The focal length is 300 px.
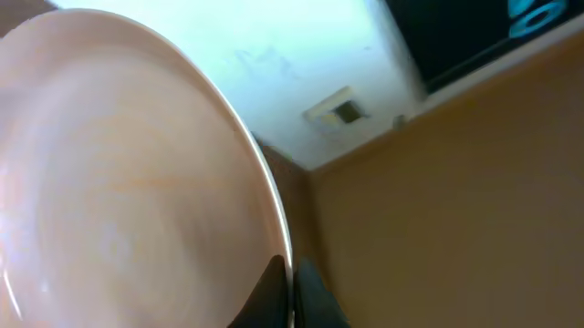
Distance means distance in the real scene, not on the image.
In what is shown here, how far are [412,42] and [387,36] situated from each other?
0.063 meters

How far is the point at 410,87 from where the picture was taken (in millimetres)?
712

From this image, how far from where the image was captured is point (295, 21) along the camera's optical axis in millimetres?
532

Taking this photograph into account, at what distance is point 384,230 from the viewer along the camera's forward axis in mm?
737

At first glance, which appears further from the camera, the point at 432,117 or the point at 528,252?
the point at 432,117

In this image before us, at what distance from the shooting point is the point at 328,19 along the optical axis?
540mm

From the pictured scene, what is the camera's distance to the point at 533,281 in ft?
1.812

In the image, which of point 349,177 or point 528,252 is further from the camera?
point 349,177

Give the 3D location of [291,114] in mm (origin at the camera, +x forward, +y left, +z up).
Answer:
(726, -5, 119)

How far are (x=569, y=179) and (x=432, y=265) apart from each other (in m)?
0.314

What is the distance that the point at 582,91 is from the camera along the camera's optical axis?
24.36 inches

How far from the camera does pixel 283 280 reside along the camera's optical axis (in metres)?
0.078

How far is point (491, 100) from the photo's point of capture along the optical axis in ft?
2.328

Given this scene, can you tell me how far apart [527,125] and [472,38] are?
0.230 m

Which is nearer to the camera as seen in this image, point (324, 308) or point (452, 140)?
point (324, 308)

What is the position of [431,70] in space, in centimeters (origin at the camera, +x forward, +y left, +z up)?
(68.0, -32.8, 21.3)

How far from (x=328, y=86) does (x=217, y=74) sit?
244 millimetres

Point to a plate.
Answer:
[119,182]
